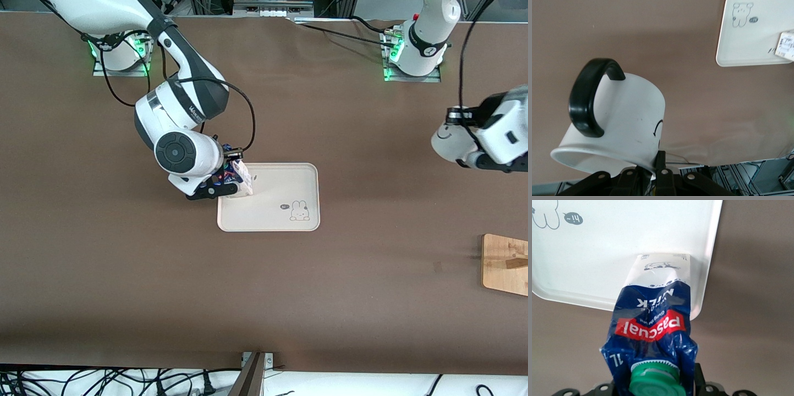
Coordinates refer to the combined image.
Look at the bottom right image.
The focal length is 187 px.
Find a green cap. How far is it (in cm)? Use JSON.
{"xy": [657, 381], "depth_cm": 10.3}
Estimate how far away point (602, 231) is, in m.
0.27
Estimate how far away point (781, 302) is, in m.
0.28
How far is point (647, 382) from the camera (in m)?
0.10
